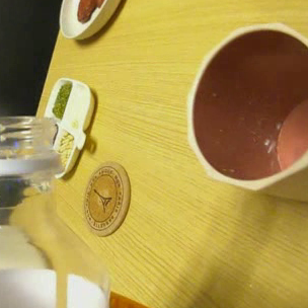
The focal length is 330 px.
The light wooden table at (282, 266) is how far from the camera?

23.1 cm

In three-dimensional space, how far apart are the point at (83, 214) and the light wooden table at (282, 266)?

28.3 cm

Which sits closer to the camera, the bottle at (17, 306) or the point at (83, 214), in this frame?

the bottle at (17, 306)

